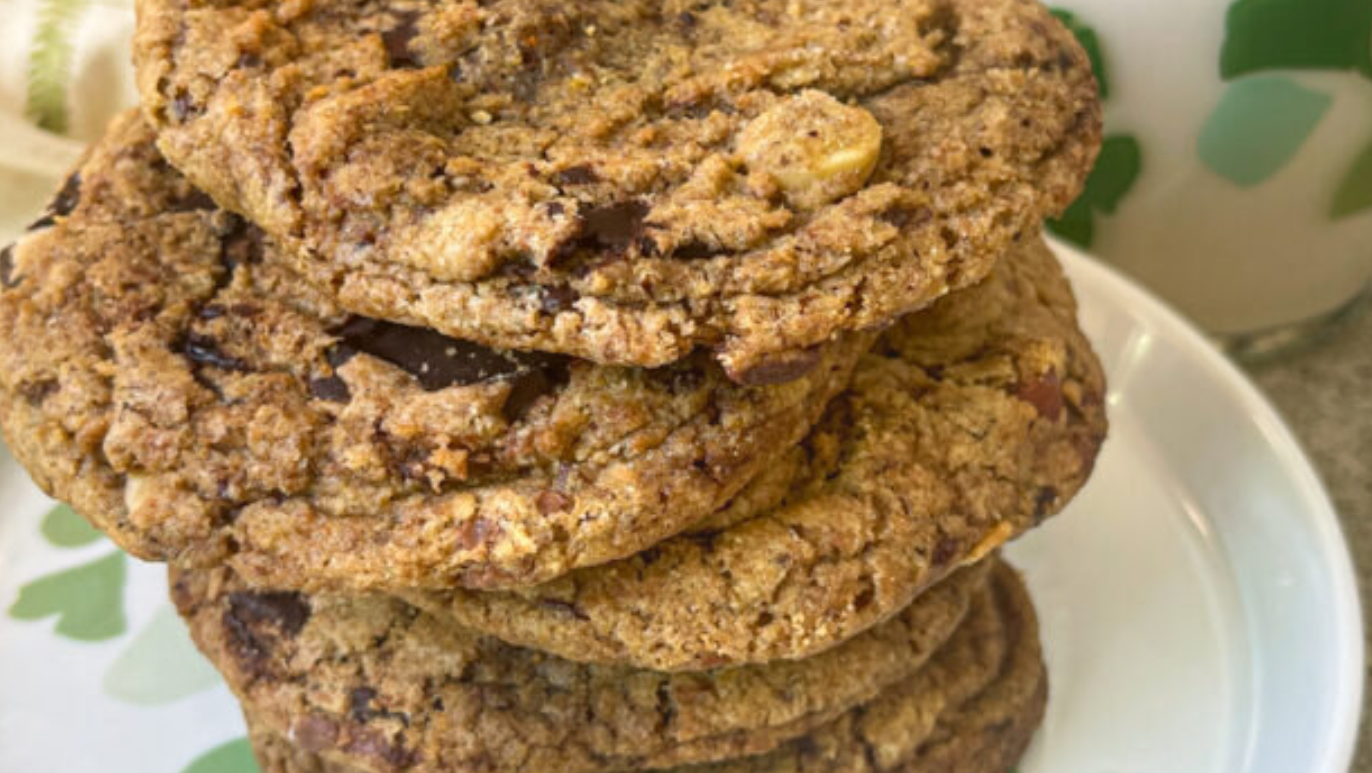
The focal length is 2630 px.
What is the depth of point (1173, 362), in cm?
35.6
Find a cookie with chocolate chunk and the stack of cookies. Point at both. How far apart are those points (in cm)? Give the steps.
Cookie with chocolate chunk: pixel (611, 111), depth ≈ 26.6 cm
Stack of cookies: pixel (584, 369), depth ≈ 25.4 cm
Difference in the image plane ≈ 2.5 cm
Depth difference = 26.6 − 25.4 = 1.2 cm
Distance = √(difference in the image plane² + depth difference²) = √(2.5² + 1.2²) = 2.8 cm
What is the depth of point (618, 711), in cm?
27.2
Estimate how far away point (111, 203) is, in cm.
28.7
